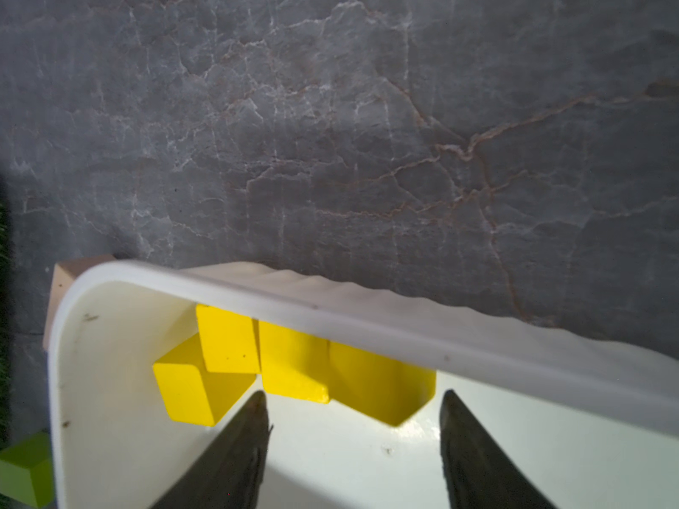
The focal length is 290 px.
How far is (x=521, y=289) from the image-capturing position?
10.7 cm

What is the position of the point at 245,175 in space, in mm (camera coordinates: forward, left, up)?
(148, 48, 38)

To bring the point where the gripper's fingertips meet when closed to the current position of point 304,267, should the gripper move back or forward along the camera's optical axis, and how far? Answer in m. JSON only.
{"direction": "forward", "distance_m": 0.046}

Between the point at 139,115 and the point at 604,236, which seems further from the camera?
the point at 139,115

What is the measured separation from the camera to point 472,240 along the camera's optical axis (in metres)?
0.111

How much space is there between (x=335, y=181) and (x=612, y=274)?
10.8 cm

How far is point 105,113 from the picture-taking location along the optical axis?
0.182 m

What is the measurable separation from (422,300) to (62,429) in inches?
5.93

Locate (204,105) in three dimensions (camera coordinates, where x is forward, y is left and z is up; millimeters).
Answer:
(152, 71, 74)

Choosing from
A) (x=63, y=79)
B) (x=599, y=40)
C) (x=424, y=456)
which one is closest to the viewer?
(x=599, y=40)

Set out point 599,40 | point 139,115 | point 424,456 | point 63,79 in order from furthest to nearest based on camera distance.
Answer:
point 63,79 → point 139,115 → point 424,456 → point 599,40

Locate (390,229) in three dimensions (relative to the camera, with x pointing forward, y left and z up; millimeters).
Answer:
(123, -22, 10)

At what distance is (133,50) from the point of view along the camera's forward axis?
167 millimetres

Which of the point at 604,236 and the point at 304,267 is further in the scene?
the point at 304,267

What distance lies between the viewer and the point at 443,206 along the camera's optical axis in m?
0.113

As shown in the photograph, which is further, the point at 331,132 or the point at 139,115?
the point at 139,115

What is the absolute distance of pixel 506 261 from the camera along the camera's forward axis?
0.352 ft

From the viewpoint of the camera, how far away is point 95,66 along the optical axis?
0.592ft

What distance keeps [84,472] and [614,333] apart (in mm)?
215

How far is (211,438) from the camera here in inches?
7.18

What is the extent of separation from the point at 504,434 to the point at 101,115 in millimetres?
271

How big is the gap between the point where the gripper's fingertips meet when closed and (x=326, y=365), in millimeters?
16

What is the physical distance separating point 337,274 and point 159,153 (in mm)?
126

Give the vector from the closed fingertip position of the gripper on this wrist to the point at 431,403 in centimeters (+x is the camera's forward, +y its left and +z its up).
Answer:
(2.7, -3.6, -1.1)

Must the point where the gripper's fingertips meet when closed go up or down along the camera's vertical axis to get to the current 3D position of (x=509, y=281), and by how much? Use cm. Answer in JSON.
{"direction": "up", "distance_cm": 3.9}

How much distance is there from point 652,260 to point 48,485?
383mm

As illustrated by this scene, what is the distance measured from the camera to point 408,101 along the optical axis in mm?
113
